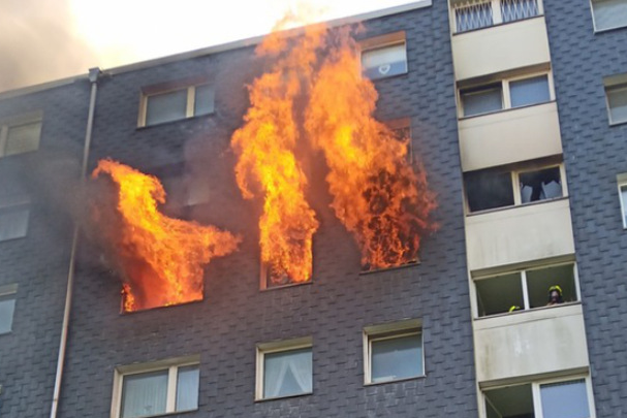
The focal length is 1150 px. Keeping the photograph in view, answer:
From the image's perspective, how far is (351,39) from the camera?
29151 mm

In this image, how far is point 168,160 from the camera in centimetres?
2926

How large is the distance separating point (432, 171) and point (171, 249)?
256 inches

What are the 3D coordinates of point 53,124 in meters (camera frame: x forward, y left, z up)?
(31.17, 7.01, 2.28)

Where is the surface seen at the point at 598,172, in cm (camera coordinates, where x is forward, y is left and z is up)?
(2515, -631, 80)

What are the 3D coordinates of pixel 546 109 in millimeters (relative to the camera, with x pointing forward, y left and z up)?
(26726, -5484, 2330)

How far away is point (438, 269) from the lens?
82.5 ft

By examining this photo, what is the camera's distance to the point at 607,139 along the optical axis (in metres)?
25.5

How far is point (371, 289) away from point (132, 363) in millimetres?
5790

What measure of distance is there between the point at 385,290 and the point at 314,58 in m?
6.97

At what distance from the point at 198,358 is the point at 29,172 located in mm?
7864

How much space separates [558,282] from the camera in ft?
81.5

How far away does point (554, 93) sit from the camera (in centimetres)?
2678

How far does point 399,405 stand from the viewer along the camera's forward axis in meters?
23.8

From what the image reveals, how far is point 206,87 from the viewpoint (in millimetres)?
30390

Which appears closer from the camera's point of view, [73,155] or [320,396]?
[320,396]

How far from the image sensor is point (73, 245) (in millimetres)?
28549

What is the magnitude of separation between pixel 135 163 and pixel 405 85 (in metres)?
7.18

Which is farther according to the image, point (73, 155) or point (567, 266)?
point (73, 155)

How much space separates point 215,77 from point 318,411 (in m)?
10.0
